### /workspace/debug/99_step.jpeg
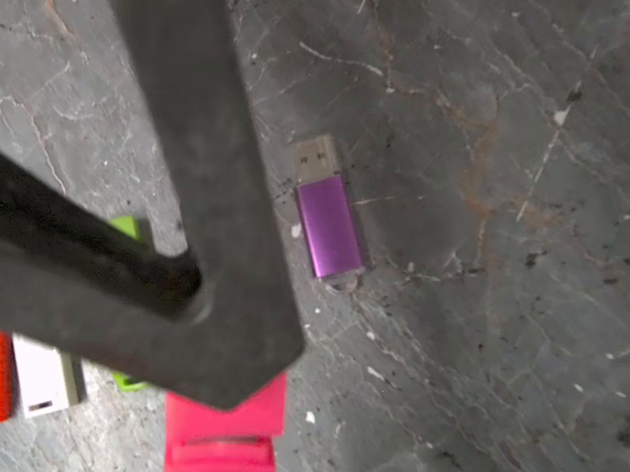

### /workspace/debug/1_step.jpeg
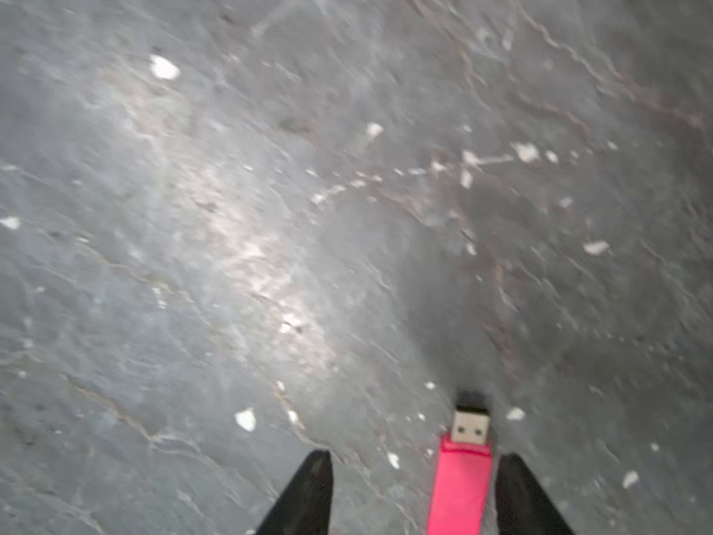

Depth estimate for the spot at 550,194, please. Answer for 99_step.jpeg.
184 millimetres.

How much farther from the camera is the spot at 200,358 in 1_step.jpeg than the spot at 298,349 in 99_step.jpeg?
90 millimetres.

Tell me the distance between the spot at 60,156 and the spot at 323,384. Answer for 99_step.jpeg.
130 millimetres.

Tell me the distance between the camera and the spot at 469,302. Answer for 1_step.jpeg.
136 millimetres.

